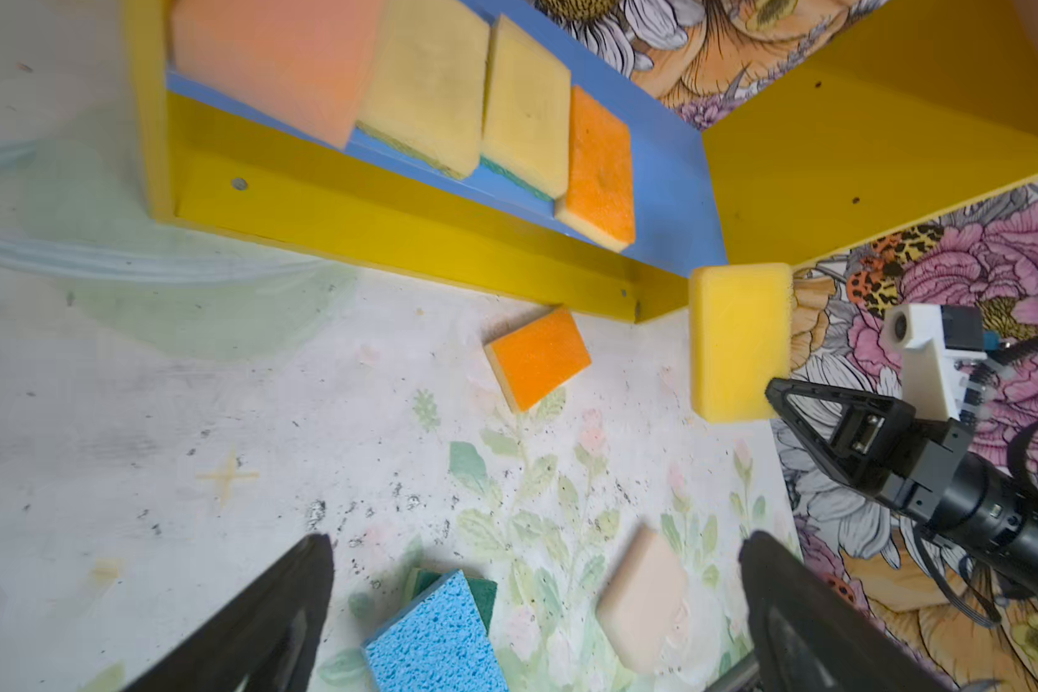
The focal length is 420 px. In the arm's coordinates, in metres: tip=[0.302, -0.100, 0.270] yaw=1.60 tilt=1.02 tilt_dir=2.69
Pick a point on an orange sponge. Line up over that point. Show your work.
Orange sponge: at (535, 358)
Spot straight below the gripper: (306, 526)
Offset right in the picture ~ 0.182 m
Offset up in the picture ~ 0.141 m
Picture right, in the arm's axes = (cos(yaw), sin(yaw)) = (cos(1.60), sin(1.60)) = (-0.029, 1.000)
Picture up, in the arm's axes = (-sin(yaw), cos(yaw)) = (-1.000, -0.029)
Move = offset right * picture right + offset up * picture up = 0.182 * (-0.029, 1.000) + 0.141 * (-1.000, -0.029) = (-0.146, 0.178) m
Target = tip + move = (0.302, -0.100) + (-0.146, 0.178) = (0.156, 0.078) m
Distance to move = sqrt((-0.146)**2 + 0.178**2) = 0.230 m
Lined up to begin with (within 0.02 m)? 0.230 >= 0.02, so no
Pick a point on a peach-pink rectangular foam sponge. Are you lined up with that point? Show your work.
Peach-pink rectangular foam sponge: at (274, 23)
Spot straight below the gripper: (306, 526)
Offset right in the picture ~ -0.079 m
Offset up in the picture ~ 0.198 m
Picture right, in the arm's axes = (cos(yaw), sin(yaw)) = (cos(1.60), sin(1.60)) = (-0.029, 1.000)
Picture up, in the arm's axes = (-sin(yaw), cos(yaw)) = (-1.000, -0.029)
Move = offset right * picture right + offset up * picture up = -0.079 * (-0.029, 1.000) + 0.198 * (-1.000, -0.029) = (-0.196, -0.085) m
Target = tip + move = (0.302, -0.100) + (-0.196, -0.085) = (0.106, -0.185) m
Distance to move = sqrt((-0.196)**2 + (-0.085)**2) = 0.214 m
Lined up (within 0.02 m)? 0.214 >= 0.02, so no
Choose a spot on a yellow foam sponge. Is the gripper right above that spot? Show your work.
Yellow foam sponge: at (423, 101)
Spot straight below the gripper: (306, 526)
Offset right in the picture ~ -0.007 m (measured parallel to the ground, though from here the point appears right of the landing spot)
Offset up in the picture ~ 0.210 m
Picture right, in the arm's axes = (cos(yaw), sin(yaw)) = (cos(1.60), sin(1.60)) = (-0.029, 1.000)
Picture up, in the arm's axes = (-sin(yaw), cos(yaw)) = (-1.000, -0.029)
Move = offset right * picture right + offset up * picture up = -0.007 * (-0.029, 1.000) + 0.210 * (-1.000, -0.029) = (-0.210, -0.013) m
Target = tip + move = (0.302, -0.100) + (-0.210, -0.013) = (0.092, -0.113) m
Distance to move = sqrt((-0.210)**2 + (-0.013)**2) = 0.210 m
Lined up (within 0.02 m)? 0.210 >= 0.02, so no
